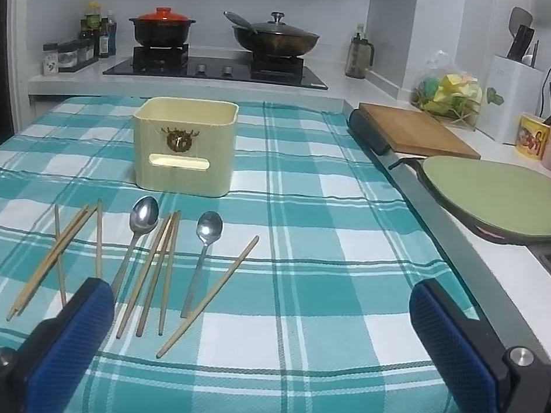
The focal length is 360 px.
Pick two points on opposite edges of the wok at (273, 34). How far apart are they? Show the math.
Physical size ≈ 28.8 cm
Edge pixels: (234, 34), (316, 34)
Size in the image = 316 − 234 = 82 px
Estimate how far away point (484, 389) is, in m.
0.062
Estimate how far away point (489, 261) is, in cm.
37.0
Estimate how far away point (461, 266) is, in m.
0.415
